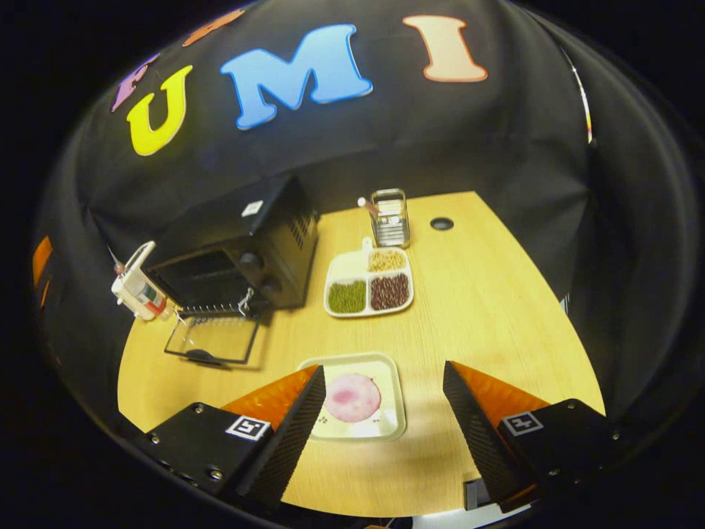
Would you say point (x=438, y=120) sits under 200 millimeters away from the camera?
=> no
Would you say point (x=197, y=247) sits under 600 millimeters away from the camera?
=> yes
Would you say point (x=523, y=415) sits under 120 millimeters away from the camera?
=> yes
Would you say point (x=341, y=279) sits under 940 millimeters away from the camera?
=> yes
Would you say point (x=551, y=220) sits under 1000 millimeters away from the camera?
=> yes
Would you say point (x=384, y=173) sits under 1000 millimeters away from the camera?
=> yes
